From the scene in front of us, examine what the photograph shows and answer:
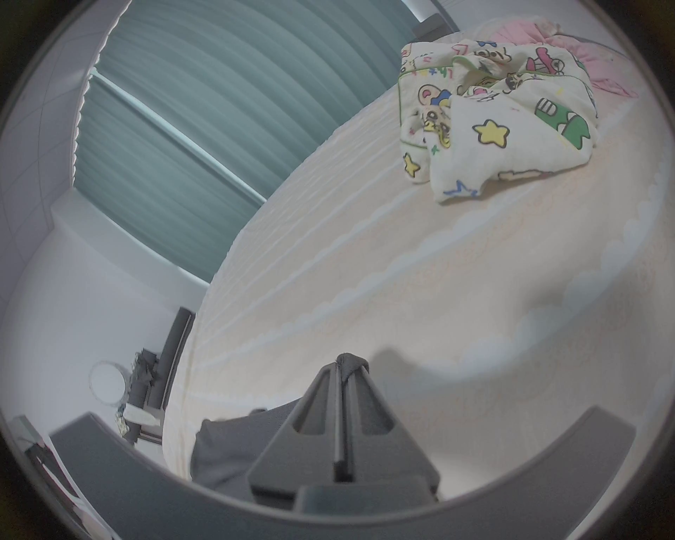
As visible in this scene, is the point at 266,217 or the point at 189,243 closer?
the point at 266,217

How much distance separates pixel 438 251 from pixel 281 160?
148.1cm

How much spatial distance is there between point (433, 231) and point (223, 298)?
0.611 meters

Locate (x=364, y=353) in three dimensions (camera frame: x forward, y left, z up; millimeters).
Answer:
(114, -19, -55)

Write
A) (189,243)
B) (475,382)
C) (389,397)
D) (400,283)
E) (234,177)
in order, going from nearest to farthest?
(475,382), (389,397), (400,283), (234,177), (189,243)

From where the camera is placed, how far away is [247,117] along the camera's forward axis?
96.7 cm

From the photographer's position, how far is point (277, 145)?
3.789 ft

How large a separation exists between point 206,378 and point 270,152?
1.442 meters

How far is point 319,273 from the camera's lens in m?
0.203

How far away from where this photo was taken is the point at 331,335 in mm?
143

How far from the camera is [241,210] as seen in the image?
5.011 ft

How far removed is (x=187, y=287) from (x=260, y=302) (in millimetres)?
2439

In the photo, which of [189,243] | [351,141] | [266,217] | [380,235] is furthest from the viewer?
[189,243]

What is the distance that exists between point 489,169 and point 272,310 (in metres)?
0.264

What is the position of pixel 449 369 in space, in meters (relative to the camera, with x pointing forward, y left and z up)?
(0.075, -0.057, -0.049)

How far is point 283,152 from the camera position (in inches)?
47.01

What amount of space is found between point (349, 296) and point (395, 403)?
8.7 cm

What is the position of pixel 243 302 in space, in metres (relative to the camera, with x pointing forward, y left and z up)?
(0.353, 0.195, -0.066)

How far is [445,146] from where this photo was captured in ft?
0.321

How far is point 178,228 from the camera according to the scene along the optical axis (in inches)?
61.14

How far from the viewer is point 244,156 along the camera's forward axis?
1.176 metres

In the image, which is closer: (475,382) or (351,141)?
(475,382)

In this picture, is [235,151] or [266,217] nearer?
[266,217]
